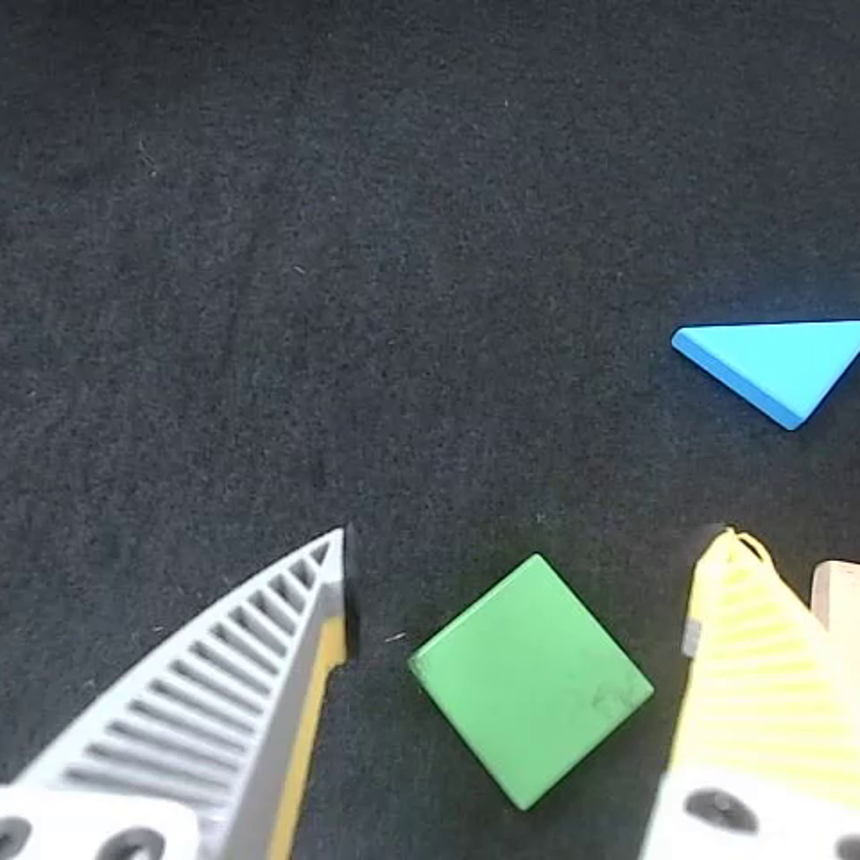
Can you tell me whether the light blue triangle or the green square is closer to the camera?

The green square

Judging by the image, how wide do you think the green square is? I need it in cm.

3.5 cm

